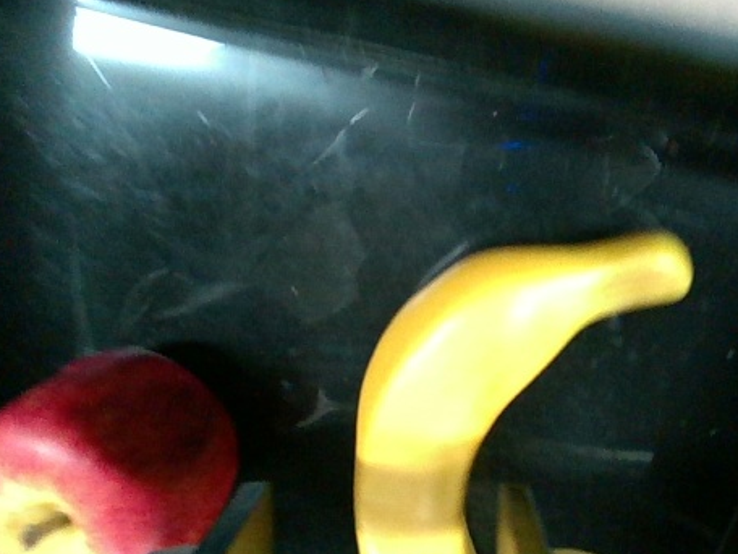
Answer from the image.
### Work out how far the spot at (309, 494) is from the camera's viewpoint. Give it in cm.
21.9 cm

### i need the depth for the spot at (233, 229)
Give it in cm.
20.2 cm

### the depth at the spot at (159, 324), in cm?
21.7 cm

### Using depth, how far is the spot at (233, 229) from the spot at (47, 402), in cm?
7.1 cm

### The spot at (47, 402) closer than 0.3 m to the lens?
yes

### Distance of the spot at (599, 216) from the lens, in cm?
17.3 cm

